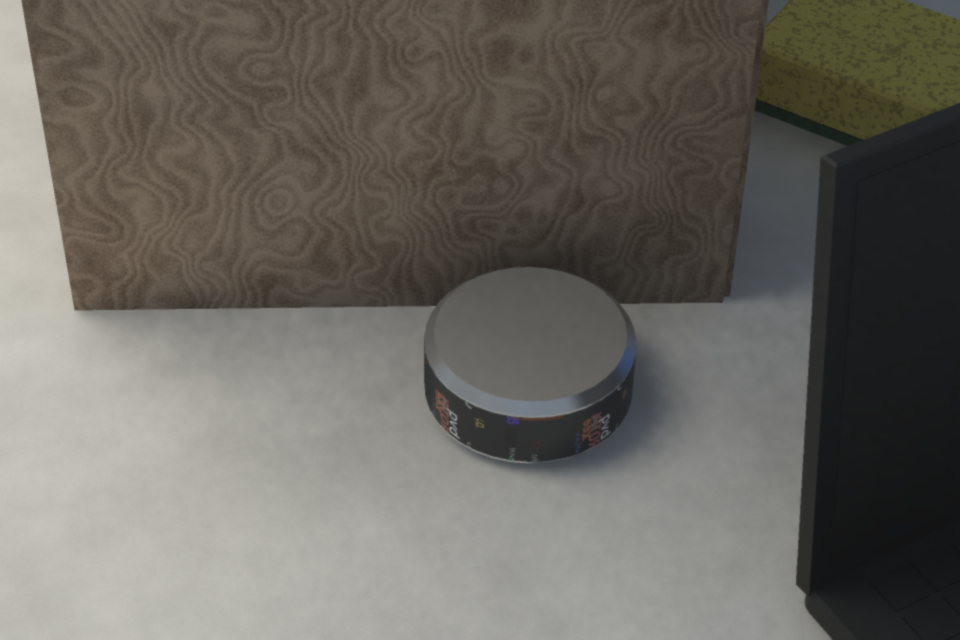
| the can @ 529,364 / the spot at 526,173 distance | 0.081 meters. |
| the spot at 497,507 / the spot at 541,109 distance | 0.157 meters. |
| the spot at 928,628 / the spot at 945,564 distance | 0.032 meters. |
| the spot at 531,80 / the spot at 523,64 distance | 0.008 meters. |
